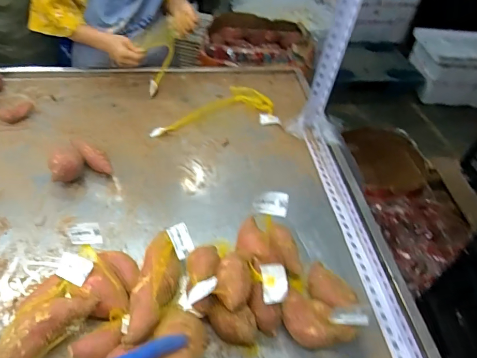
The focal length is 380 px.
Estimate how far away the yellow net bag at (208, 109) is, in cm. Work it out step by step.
Edges: (149, 134), (274, 109)
Actual span ~ 34.8 cm
Span in pixels = sqrt((274 - 149)**2 + (134 - 109)**2) = 127 px
Depth = focal length * actual span / span in pixels = 380 * 34.8 / 127 = 104.1 cm
